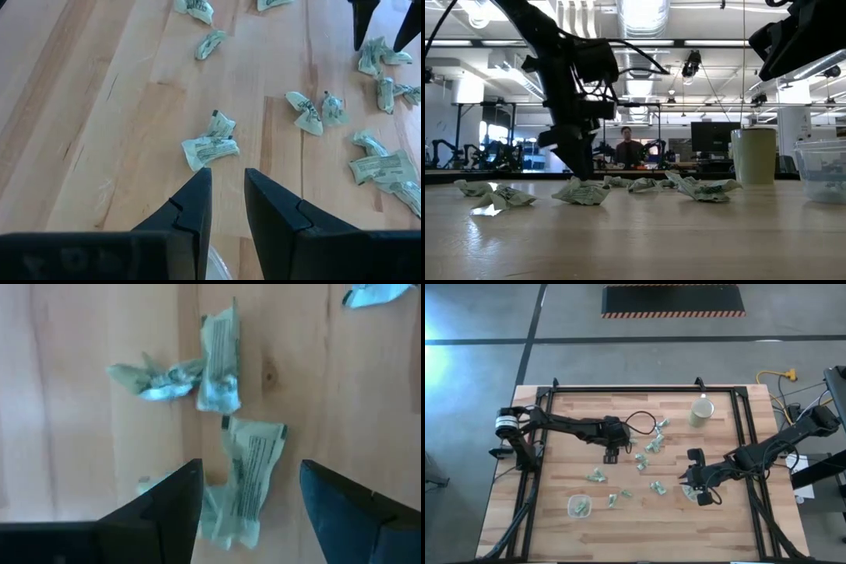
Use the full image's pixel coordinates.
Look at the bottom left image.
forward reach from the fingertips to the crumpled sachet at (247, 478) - 0.4 inches
